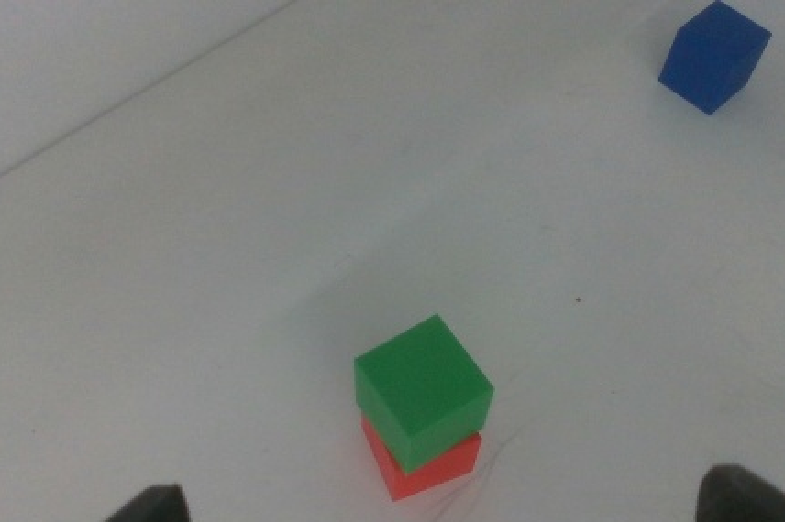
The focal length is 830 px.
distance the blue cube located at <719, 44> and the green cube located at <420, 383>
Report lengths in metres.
0.392
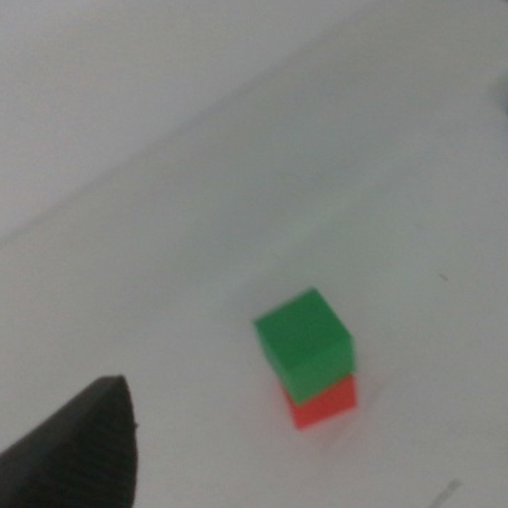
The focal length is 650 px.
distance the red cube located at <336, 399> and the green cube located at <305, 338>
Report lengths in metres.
0.080
